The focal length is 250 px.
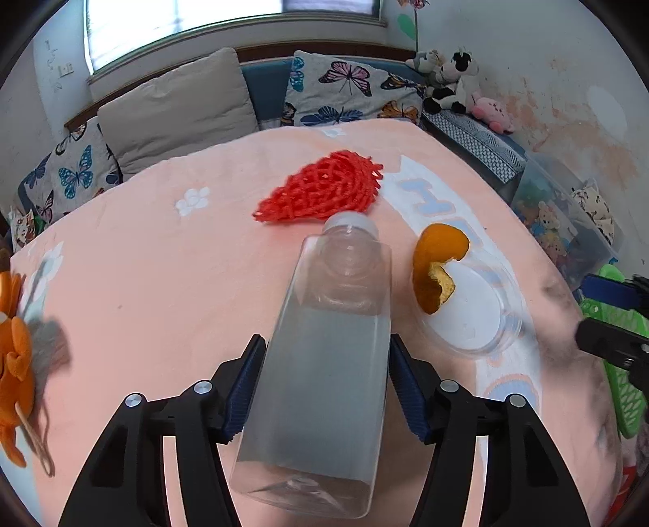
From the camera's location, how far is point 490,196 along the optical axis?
0.797 feet

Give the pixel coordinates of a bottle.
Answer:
(325, 365)

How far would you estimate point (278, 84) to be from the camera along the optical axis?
0.754 metres

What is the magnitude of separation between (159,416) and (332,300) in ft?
0.278

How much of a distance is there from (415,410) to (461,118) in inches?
45.69

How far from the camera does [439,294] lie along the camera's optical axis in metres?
0.134

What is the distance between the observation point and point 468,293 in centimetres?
17.0

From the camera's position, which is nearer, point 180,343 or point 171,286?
point 180,343

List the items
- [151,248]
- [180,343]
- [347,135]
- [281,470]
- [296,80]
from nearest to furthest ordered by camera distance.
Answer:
[281,470], [180,343], [151,248], [347,135], [296,80]

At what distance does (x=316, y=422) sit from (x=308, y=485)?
24mm

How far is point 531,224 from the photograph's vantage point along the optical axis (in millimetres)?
590

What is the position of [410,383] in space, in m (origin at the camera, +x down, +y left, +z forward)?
(0.039, -0.032, 0.082)

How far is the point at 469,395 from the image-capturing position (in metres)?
0.068

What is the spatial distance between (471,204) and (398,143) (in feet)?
0.453

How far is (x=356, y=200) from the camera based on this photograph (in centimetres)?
17.1

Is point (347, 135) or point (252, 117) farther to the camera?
point (252, 117)

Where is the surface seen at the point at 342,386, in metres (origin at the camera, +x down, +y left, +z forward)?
(0.041, -0.007, 0.085)

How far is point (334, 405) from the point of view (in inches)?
3.17
